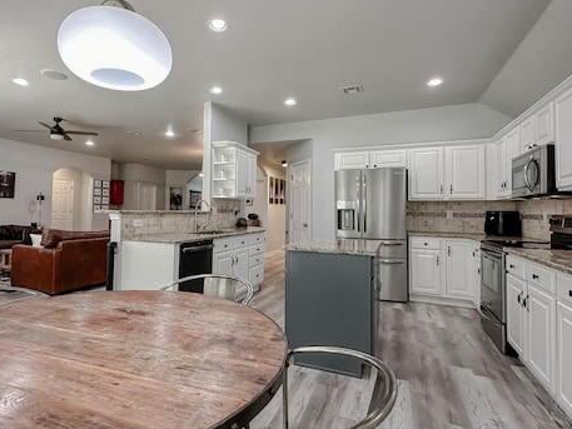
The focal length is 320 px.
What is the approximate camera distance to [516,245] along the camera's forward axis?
3.21 metres

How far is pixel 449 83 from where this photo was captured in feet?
14.0

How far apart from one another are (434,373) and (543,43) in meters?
2.96

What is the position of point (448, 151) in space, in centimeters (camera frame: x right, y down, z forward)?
(220, -89, 481)

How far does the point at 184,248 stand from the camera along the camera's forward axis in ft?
10.7

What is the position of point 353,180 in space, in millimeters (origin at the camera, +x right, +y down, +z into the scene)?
(928, -503, 4845)

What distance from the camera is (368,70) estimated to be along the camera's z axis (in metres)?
3.78

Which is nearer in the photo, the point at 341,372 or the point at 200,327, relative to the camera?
the point at 200,327

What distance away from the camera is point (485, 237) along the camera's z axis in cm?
432

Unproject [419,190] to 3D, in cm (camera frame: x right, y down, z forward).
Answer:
(185, -36, 492)

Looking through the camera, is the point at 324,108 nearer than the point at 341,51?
No

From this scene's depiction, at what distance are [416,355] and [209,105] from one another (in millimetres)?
4025

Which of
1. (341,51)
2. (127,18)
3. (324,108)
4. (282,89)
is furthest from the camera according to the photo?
(324,108)

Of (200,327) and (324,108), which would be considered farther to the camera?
(324,108)

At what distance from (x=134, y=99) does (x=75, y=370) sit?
4.49 metres

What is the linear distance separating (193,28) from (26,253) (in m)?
3.94

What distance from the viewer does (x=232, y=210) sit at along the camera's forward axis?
17.8 ft

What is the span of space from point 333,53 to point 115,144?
6404 mm

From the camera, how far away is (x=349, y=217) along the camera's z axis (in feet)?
16.0

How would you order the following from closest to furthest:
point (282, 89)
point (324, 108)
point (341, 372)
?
1. point (341, 372)
2. point (282, 89)
3. point (324, 108)

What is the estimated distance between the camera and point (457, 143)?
15.7ft

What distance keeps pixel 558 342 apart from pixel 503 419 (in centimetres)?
56

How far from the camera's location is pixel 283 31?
2870 millimetres
